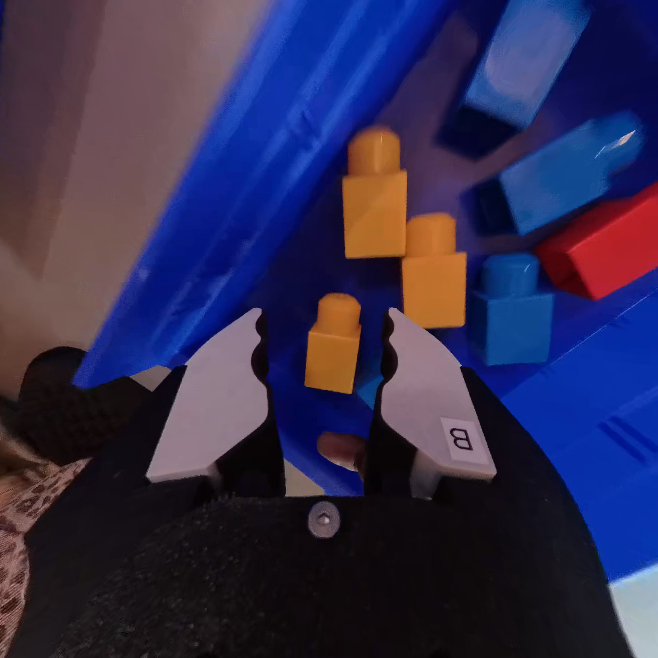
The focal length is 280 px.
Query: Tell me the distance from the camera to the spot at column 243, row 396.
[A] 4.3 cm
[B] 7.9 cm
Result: B
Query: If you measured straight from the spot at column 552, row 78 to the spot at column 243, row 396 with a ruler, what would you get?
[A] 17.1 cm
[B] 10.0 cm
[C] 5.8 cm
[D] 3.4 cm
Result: A
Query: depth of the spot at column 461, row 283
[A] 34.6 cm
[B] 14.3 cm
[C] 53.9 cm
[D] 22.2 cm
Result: B
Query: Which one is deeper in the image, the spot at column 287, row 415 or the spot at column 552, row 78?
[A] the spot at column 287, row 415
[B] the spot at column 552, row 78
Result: A
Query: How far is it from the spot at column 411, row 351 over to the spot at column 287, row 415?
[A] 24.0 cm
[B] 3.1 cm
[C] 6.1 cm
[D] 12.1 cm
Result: D
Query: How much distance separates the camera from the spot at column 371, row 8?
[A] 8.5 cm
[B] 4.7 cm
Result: A
